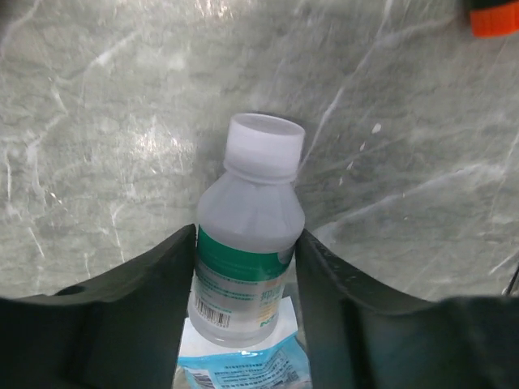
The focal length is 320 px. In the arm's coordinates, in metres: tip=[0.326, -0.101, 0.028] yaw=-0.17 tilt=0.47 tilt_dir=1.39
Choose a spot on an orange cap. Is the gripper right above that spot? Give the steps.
Orange cap: at (498, 20)
Spot straight below the gripper: (245, 234)
Gap right in the picture ≈ 0.084 m
Gap up in the picture ≈ 0.089 m
Picture right, in the arm's axes = (cos(yaw), sin(yaw)) = (cos(-0.17), sin(-0.17)) = (0.986, -0.169)
Picture up, in the arm's axes = (-sin(yaw), cos(yaw)) = (0.169, 0.986)
Move = gap right × picture right + gap up × picture up = 0.084 × (0.986, -0.169) + 0.089 × (0.169, 0.986) = (0.098, 0.074) m
Target = tip + move = (0.326, -0.101) + (0.098, 0.074) = (0.424, -0.027) m
Length of the move = √(0.098² + 0.074²) = 0.123 m
Lined up (within 0.02 m)? 0.123 ≥ 0.02, so no
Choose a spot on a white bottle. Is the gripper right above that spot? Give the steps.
White bottle: at (251, 216)
Spot straight below the gripper: (245, 234)
Gap right in the picture ≈ 0.003 m
Gap up in the picture ≈ 0.022 m
Picture right, in the arm's axes = (cos(yaw), sin(yaw)) = (cos(-0.17), sin(-0.17)) = (0.986, -0.169)
Picture up, in the arm's axes = (-sin(yaw), cos(yaw)) = (0.169, 0.986)
Move = gap right × picture right + gap up × picture up = 0.003 × (0.986, -0.169) + 0.022 × (0.169, 0.986) = (0.007, 0.021) m
Target = tip + move = (0.326, -0.101) + (0.007, 0.021) = (0.333, -0.080) m
Length of the move = √(0.007² + 0.021²) = 0.022 m
Lined up (within 0.02 m)? 0.022 ≥ 0.02, so no
